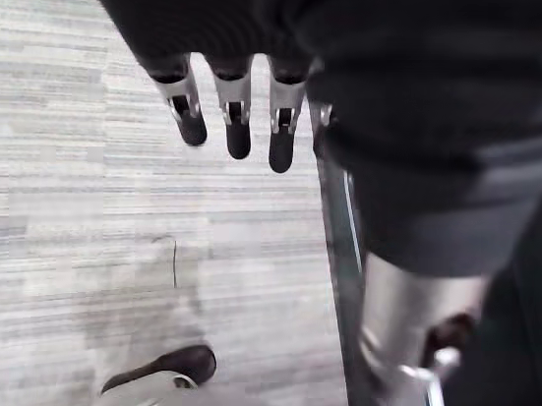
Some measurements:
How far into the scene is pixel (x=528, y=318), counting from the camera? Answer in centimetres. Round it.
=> ~55 cm
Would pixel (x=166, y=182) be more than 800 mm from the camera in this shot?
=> No
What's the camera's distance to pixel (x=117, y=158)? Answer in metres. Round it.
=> ~0.59 m
